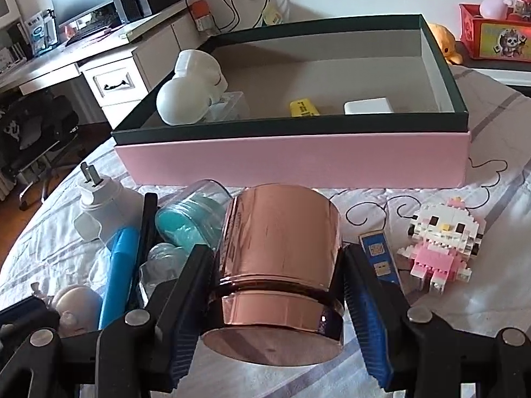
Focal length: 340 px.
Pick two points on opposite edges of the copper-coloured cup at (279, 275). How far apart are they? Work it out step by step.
Physical size ~ 3.9 cm
Endpoints: (217, 269), (341, 281)
Size in pixels = sqrt((341 - 217)**2 + (281 - 269)**2) = 125 px
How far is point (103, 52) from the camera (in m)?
1.022
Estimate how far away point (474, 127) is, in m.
0.244
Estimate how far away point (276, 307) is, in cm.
8.7
